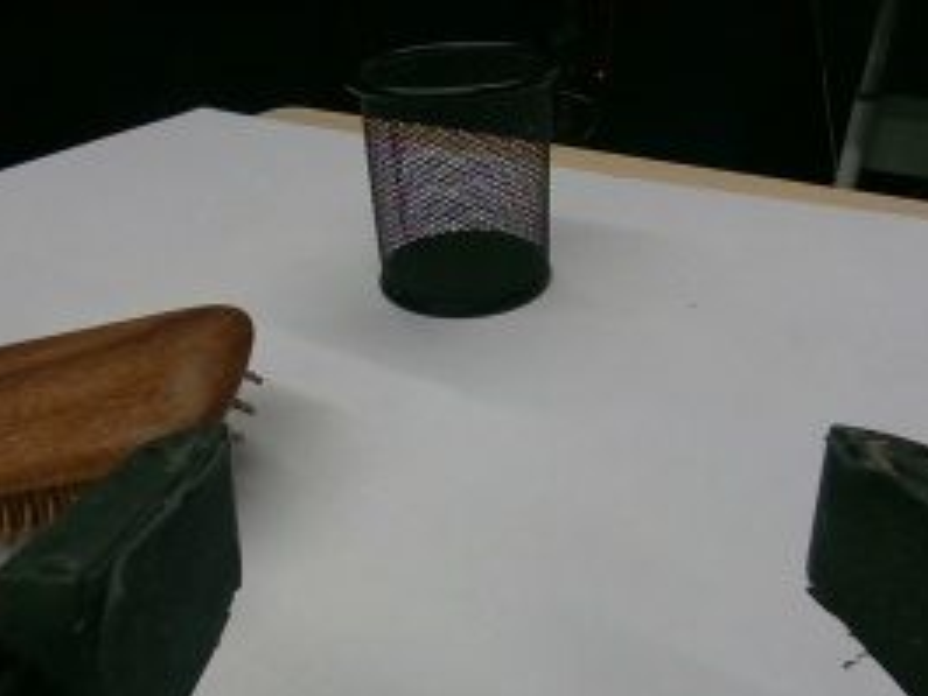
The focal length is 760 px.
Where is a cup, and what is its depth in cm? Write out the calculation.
Location: (464, 180)
Edge pixels: (369, 180), (548, 180)
Size in pixels = 548 − 369 = 179 px
Actual size ≈ 7.6 cm
Distance from the camera = focal length × actual size ÷ size in pixels = 760 × 7.6 ÷ 179 = 32.3 cm
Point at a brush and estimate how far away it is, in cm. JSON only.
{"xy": [36, 421], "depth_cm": 21.3}
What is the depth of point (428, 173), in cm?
30.4
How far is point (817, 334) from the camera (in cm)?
31.2
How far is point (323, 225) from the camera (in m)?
0.438
